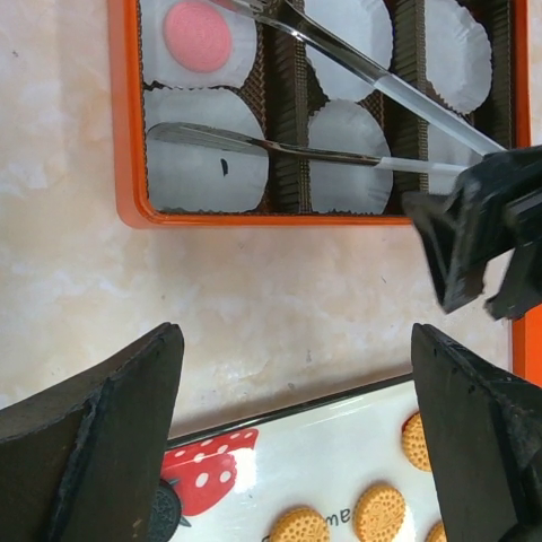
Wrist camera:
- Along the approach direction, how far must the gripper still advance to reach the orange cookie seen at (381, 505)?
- Looks like 26mm.
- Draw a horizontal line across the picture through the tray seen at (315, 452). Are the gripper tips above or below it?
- The gripper tips appear above the tray seen at (315, 452) in the picture.
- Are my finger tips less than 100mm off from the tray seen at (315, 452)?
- No
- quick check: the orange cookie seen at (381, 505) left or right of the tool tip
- The orange cookie seen at (381, 505)? right.
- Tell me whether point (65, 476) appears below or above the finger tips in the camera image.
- Point (65, 476) appears below the finger tips in the camera image.
